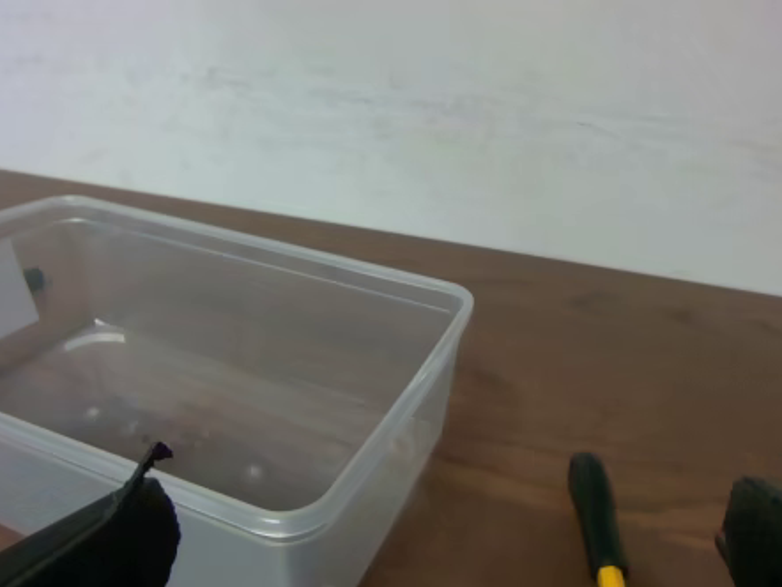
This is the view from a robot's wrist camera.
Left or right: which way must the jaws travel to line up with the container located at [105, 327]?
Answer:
I'd say left.
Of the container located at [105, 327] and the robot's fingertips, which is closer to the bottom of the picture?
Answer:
The robot's fingertips are nearer the bottom of the picture than the container located at [105, 327].
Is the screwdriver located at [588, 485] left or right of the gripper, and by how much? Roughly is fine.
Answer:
8 cm right.
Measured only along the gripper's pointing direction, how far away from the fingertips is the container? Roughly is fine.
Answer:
32 cm or so.
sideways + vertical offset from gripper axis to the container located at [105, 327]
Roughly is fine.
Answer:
Shift 26 cm left and 12 cm down.
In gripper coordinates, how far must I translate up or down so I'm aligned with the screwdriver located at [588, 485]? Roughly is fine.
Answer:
The gripper should go 15 cm down.
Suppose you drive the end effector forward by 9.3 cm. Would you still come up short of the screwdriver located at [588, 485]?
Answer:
Yes.
